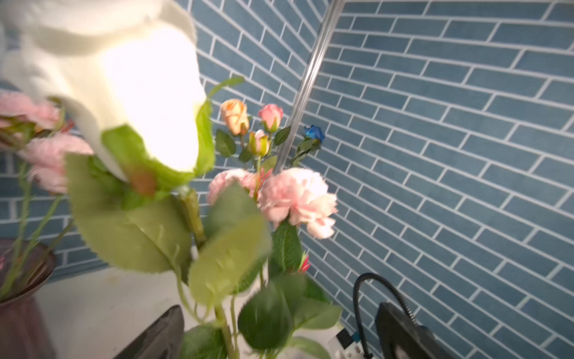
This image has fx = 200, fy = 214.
**Question:** What translation, sideways and vertical only, points the jaws at the pink rose at x=44, y=152, in centimetres?
**Answer:** 24.7 to the left, then 2.8 up

**Question:** How far does the TCP still need to travel forward to reach the level of the pink rose at x=44, y=152, in centimetres?
**Answer:** 14.4

